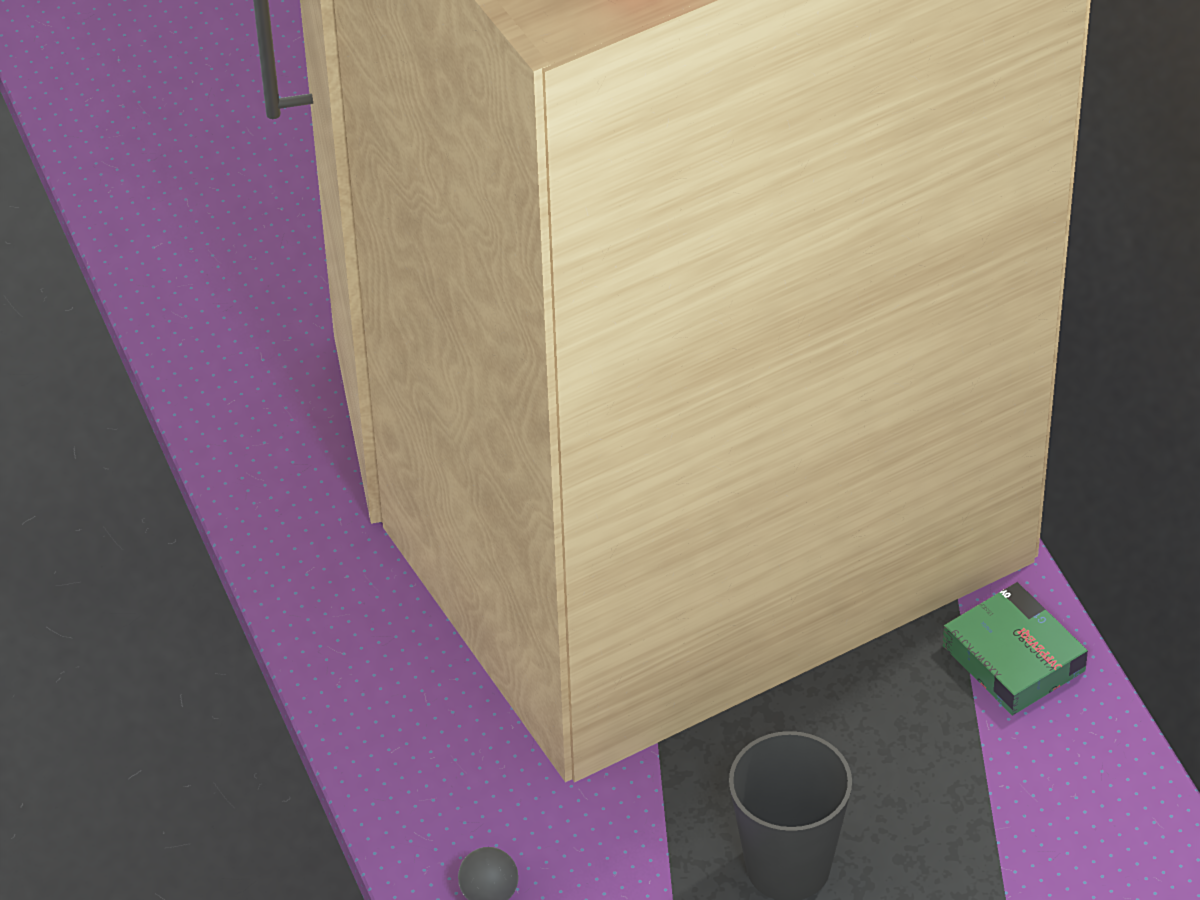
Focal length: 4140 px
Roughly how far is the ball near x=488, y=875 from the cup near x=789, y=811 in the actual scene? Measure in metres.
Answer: 0.22
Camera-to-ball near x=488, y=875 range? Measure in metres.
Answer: 2.90
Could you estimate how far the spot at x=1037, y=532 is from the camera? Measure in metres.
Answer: 3.11
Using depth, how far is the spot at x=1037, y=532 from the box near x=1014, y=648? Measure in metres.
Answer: 0.11
